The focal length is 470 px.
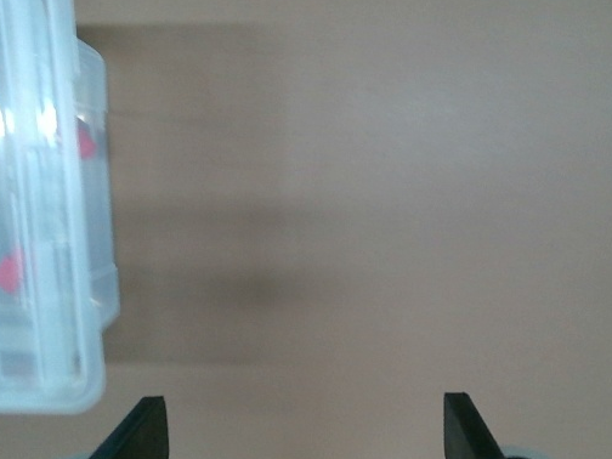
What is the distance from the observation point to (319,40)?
540 mm

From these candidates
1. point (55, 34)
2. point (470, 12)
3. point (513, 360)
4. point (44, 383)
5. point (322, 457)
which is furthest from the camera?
point (322, 457)

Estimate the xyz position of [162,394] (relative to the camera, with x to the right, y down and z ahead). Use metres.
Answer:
(-0.186, 0.214, 0.621)

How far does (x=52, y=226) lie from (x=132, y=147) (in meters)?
0.19

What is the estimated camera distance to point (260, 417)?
616 mm

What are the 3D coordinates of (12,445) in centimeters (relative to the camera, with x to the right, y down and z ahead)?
(-39.4, 29.1, 65.4)

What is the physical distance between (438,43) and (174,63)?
30.8 centimetres

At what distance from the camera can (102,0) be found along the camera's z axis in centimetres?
55.4

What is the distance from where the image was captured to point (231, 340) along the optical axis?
60.4 cm

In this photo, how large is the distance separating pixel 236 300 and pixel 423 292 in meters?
0.23

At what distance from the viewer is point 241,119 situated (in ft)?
1.85

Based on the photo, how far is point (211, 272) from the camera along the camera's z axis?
0.59m

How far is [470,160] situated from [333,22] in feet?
0.74

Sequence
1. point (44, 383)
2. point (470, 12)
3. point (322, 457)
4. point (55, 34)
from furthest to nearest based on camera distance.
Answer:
point (322, 457)
point (470, 12)
point (44, 383)
point (55, 34)

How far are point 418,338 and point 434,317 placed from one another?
33 mm

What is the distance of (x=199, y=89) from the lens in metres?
0.56

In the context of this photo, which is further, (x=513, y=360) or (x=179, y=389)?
(x=179, y=389)

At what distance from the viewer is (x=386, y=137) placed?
54.9 cm

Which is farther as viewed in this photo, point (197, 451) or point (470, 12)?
point (197, 451)

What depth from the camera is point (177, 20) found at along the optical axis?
1.807 ft

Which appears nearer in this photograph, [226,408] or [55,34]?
[55,34]

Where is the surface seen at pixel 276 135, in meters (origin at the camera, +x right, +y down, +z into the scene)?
(-0.034, -0.111, 0.562)

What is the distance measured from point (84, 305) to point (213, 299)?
194 mm
